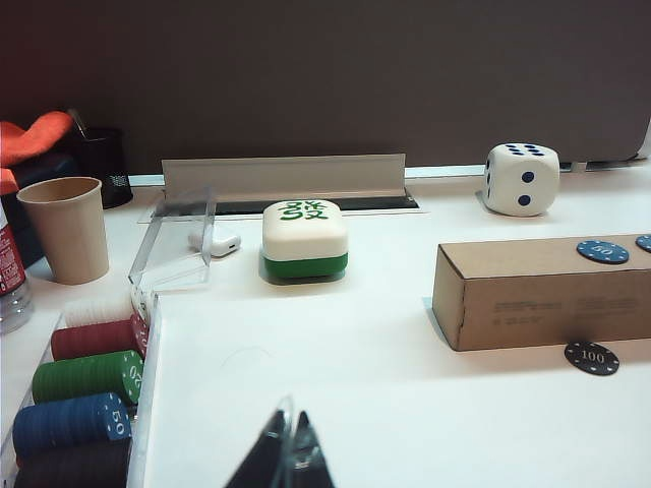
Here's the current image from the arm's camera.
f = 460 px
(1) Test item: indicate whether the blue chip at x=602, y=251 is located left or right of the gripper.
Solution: Right
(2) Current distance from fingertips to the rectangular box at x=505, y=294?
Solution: Approximately 299 mm
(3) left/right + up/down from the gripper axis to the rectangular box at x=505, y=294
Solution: Right: 139 mm and down: 128 mm
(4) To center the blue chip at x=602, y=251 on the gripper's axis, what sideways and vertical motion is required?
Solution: Right: 227 mm and down: 110 mm
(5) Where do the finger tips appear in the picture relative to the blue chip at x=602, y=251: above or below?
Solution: Below
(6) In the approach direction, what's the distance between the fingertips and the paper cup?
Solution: Approximately 334 mm
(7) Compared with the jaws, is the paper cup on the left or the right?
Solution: Left
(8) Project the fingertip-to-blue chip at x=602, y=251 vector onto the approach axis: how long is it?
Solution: Approximately 269 mm
